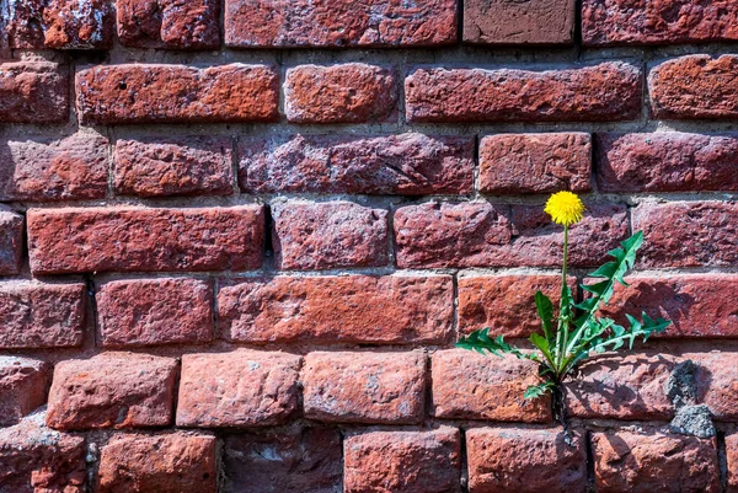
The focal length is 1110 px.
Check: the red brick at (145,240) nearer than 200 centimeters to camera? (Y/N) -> Y.
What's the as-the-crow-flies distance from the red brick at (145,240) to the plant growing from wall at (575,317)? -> Approx. 44.0 centimeters.
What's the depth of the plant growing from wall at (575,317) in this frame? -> Approx. 111.2 centimeters.
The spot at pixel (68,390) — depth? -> Approx. 111.6 centimeters.
